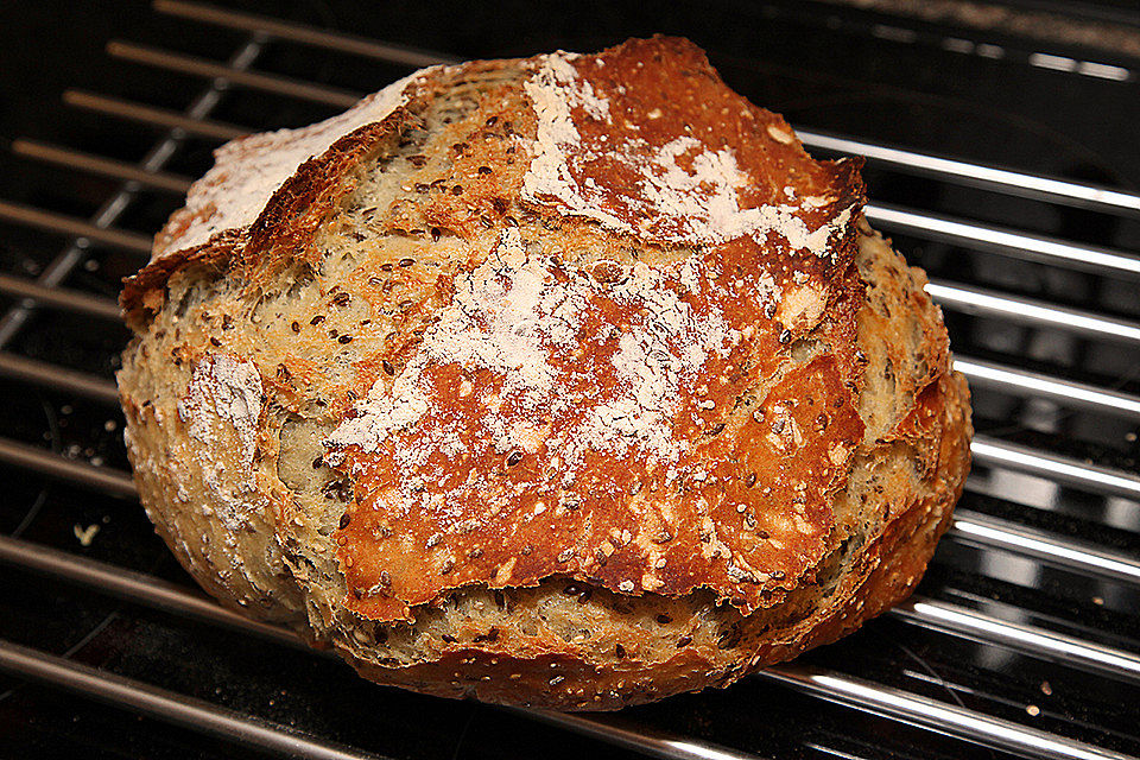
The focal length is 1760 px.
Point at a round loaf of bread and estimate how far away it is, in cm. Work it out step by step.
Location: (540, 382)
Endpoints: (125, 353), (968, 418)
Span in pixels = sqrt((968 - 125)^2 + (418 - 353)^2) = 846 px
True span: about 22.5 cm
Depth = focal length * true span / span in pixels = 1760 * 22.5 / 846 = 46.8 cm
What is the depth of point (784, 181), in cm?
50.1
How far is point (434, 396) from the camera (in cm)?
45.6
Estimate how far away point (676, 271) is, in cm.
47.5
